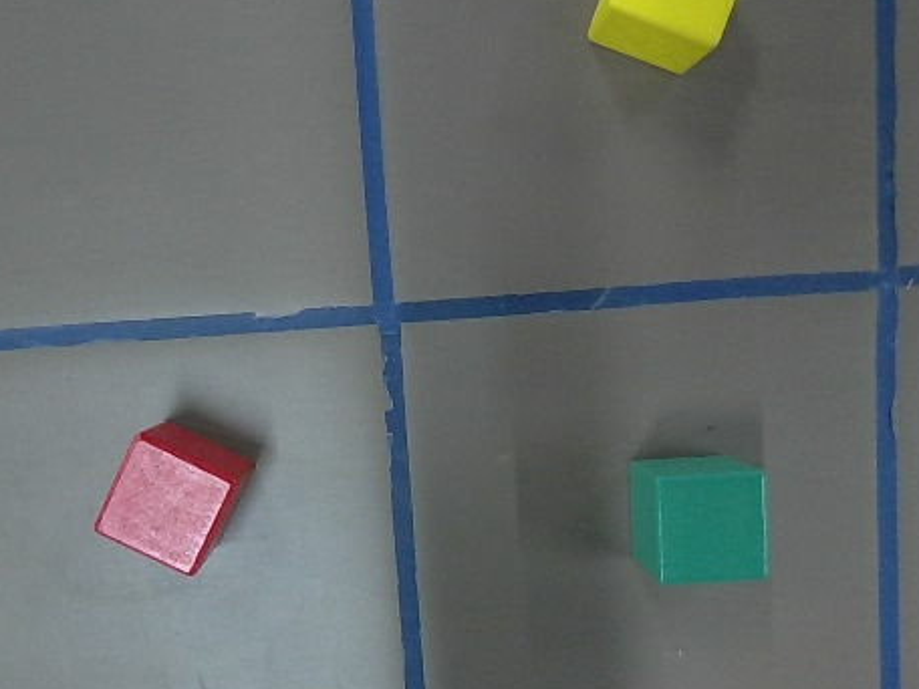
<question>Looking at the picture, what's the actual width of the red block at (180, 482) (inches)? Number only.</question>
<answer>2.0</answer>
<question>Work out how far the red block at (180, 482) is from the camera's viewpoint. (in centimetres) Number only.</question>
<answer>40.6</answer>
